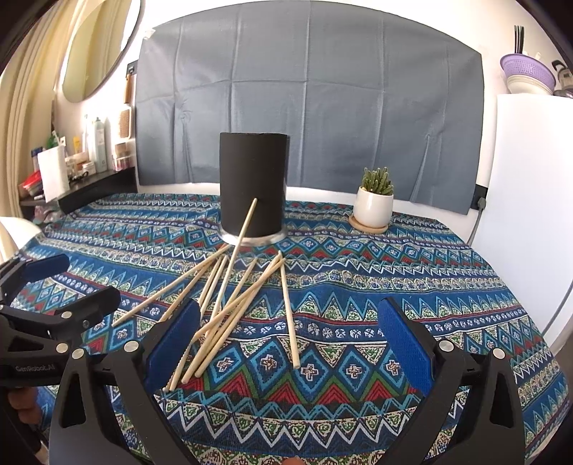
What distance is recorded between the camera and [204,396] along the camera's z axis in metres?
0.124

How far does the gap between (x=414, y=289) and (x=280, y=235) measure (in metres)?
0.220

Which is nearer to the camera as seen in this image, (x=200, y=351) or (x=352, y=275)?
(x=200, y=351)

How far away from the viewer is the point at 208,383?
0.441ft

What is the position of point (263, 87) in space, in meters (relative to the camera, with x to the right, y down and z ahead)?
(-0.062, -0.411, 0.498)

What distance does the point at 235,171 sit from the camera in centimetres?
28.9

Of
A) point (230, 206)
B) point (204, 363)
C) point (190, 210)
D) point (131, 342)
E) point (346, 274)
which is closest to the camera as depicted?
point (131, 342)

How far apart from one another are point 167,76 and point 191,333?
767 millimetres

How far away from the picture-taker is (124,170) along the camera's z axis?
1.942ft

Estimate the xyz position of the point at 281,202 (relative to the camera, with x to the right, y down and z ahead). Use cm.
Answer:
(-0.7, -5.5, 33.9)

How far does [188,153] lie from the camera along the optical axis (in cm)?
60.5

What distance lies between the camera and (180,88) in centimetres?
50.7

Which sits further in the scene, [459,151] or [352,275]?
[459,151]

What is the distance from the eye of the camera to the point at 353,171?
1.902 ft

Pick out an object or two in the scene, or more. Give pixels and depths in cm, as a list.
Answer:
- holder (253, 184): 29.7 cm
- chopsticks (233, 304): 21.4 cm

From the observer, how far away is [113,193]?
0.554m

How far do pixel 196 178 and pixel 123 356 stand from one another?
669mm

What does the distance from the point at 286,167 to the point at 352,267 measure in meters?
0.176
